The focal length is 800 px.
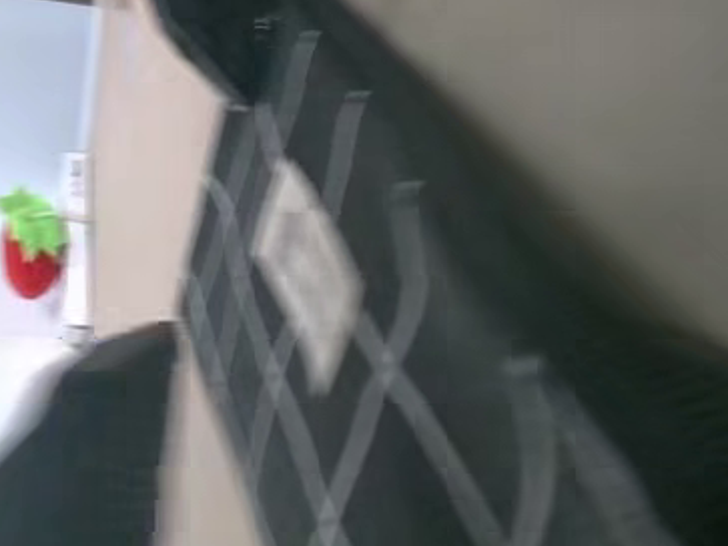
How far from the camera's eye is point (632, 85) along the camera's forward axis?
0.103 meters

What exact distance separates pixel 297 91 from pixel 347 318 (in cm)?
5.8

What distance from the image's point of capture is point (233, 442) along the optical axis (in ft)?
0.684

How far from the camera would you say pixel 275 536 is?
0.177m

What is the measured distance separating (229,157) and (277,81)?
40 mm

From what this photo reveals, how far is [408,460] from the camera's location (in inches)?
4.81

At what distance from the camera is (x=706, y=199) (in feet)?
0.299

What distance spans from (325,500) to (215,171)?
118 millimetres

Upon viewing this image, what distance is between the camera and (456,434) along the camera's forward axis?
4.30 inches

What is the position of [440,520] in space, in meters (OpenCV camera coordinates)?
(0.011, 0.036, 0.113)

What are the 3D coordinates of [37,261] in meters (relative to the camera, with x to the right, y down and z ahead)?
(-0.308, -0.011, 0.721)

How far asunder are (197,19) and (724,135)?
0.138m

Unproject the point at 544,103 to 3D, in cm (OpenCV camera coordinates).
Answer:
(2.6, -2.5, 11.9)

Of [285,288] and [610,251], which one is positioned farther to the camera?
[285,288]

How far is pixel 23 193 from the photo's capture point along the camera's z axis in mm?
749

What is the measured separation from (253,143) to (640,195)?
4.79 inches

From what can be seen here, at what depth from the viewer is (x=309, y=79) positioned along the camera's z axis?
0.169 meters

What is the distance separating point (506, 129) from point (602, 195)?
0.025 meters

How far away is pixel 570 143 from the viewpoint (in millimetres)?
113
